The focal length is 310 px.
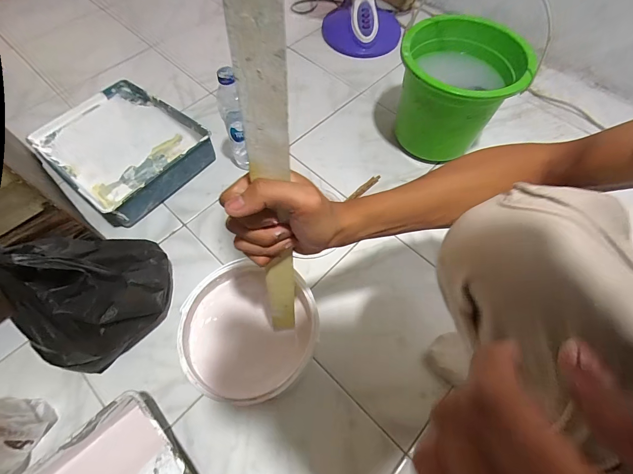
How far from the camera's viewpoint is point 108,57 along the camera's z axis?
44.21 inches

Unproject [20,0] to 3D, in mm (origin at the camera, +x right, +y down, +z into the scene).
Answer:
(-955, -762, 1013)

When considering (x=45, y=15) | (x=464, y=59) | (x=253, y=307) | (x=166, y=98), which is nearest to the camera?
(x=253, y=307)

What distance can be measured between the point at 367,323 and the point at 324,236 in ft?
1.261

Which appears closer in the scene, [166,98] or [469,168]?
[469,168]

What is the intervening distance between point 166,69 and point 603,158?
43.27 inches

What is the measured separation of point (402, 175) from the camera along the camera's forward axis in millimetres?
759

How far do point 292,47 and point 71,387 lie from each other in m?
1.047

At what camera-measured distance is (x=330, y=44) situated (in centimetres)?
100.9

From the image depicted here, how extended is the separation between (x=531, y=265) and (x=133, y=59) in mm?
1230

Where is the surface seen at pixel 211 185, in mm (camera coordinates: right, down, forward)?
(-250, -122, 746)

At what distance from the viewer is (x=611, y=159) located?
26.8cm

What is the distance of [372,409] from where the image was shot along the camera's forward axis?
0.533 metres

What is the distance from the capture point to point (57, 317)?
1.411 ft

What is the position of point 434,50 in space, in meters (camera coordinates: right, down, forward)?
(0.265, -0.421, 0.709)

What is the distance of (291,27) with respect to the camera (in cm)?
104.6

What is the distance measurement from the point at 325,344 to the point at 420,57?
652mm

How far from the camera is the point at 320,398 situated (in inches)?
21.44

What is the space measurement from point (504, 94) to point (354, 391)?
602 mm

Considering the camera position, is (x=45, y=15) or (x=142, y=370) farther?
(x=45, y=15)

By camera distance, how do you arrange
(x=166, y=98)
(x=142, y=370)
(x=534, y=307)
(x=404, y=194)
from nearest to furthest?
(x=534, y=307), (x=404, y=194), (x=142, y=370), (x=166, y=98)

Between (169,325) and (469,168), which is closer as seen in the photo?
(469,168)

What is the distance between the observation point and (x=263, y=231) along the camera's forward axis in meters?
0.267
